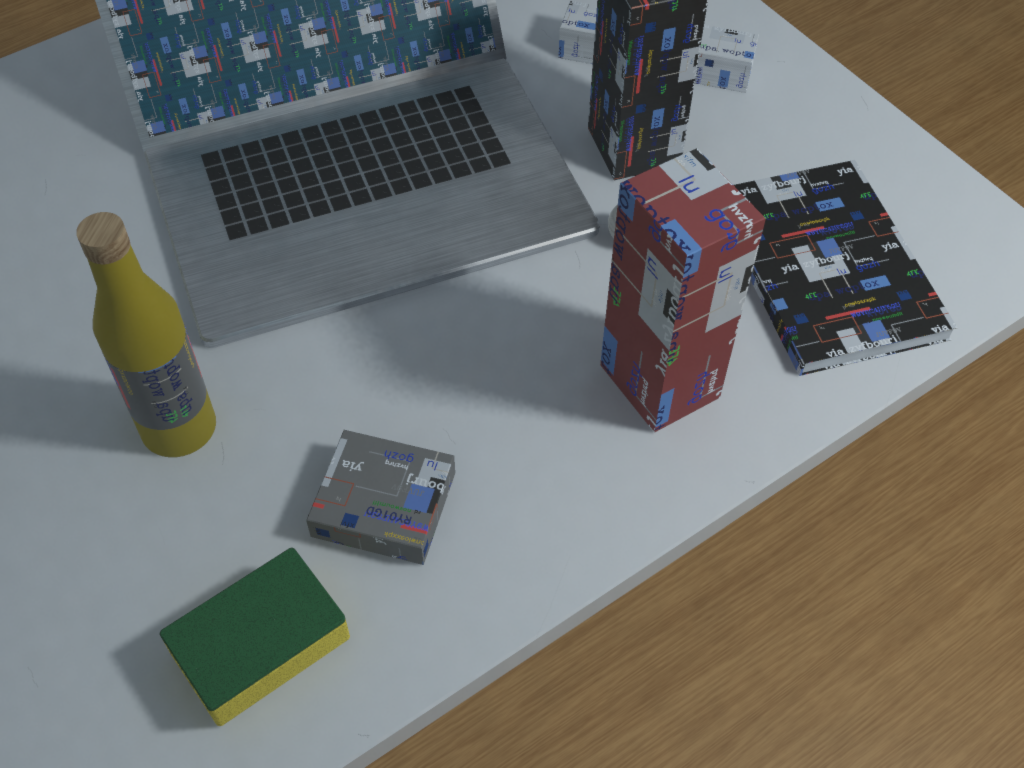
Work out how far the bottle at x=145, y=344 is from the sponge at x=255, y=635. [m]

Roughly 0.213 m in a straight line.

How far back from the lens is the bottle at x=145, y=344 in m?

Roughly 0.850 m.

Am I right that the spot at x=980, y=647 is closer to the camera than the sponge at x=255, y=635, or not? Yes or no?

No.

Between the box at x=382, y=496 and the spot at x=220, y=210, how far is it in m?

Approximately 0.342 m.

Is the gap between the camera and the spot at x=233, y=156 smaller than 2.1 m? Yes or no?

Yes.

